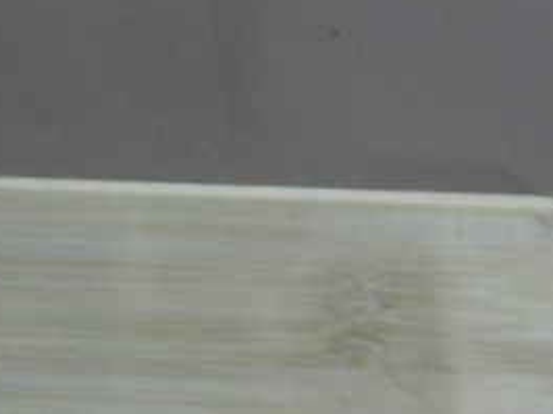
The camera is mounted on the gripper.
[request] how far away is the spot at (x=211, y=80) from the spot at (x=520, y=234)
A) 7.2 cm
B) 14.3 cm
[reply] A)
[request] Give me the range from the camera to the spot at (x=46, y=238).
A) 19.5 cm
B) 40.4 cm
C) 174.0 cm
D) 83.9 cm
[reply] A)
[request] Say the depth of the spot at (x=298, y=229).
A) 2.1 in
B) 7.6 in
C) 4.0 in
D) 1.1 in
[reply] B)
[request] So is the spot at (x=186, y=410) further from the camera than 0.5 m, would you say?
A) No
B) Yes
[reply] A)
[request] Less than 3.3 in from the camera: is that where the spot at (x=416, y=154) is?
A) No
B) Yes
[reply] A)
